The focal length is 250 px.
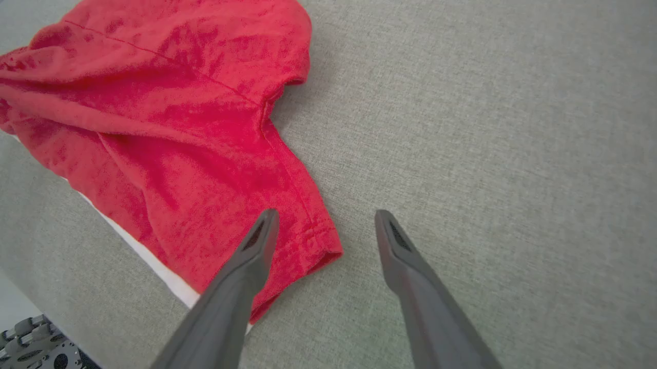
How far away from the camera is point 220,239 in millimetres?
143

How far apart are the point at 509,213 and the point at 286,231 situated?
0.121m

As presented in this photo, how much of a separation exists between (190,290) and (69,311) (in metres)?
0.094

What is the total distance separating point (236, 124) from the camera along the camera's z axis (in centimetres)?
16.2

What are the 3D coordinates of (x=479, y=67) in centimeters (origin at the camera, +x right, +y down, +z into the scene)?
(10.0, -9.1, 16.5)

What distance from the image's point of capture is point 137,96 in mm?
173

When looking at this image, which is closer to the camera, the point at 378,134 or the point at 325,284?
the point at 325,284

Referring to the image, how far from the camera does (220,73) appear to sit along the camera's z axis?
0.543ft

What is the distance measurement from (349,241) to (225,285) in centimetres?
7.7

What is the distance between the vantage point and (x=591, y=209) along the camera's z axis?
126mm

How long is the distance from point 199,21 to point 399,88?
0.141 m

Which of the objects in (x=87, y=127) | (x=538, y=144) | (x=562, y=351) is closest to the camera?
(x=562, y=351)

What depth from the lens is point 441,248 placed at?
13.1 cm

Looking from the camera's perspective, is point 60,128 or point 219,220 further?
point 60,128

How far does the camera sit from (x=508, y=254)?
126 mm

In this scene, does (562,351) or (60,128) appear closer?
(562,351)

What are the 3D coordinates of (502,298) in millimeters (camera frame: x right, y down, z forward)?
(83, 45, 119)

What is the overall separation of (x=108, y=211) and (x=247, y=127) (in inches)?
4.22

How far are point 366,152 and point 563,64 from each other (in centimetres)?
14.4

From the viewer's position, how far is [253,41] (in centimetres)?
16.0

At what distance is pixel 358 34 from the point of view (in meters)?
0.192

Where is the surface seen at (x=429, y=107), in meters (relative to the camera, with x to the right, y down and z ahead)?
(0.064, -0.062, 0.160)

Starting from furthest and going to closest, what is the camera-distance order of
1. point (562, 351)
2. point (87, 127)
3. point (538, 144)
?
point (87, 127) > point (538, 144) > point (562, 351)
